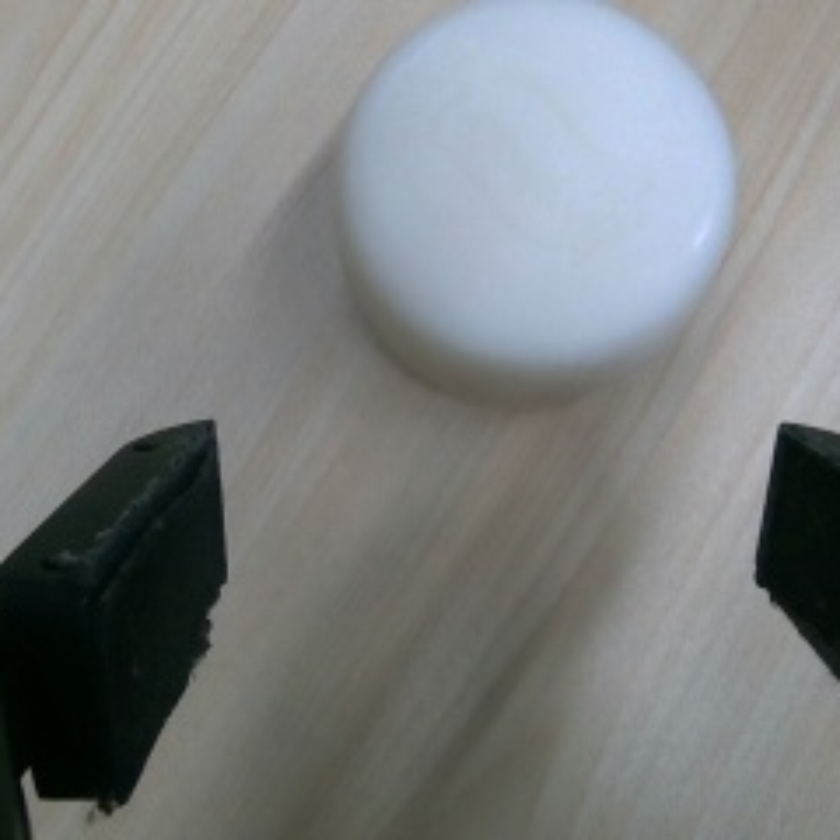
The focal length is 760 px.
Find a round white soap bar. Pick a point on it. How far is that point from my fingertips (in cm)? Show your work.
Where the fingertips would meet: at (492, 470), depth ≈ 11.4 cm
Round white soap bar: at (537, 166), depth ≈ 11.5 cm
Ahead = object depth - fingertip depth = 11.5 - 11.4 = 0.1 cm
Right of the fingertips ≈ 0.7 cm
Down from the fingertips ≈ -4.6 cm
Total distance = √(ahead² + right² + down²) = √(0.1² + 0.7² + (-4.6)²) = 4.7 cm
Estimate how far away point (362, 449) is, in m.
0.148
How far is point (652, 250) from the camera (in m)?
0.114
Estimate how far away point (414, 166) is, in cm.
11.6
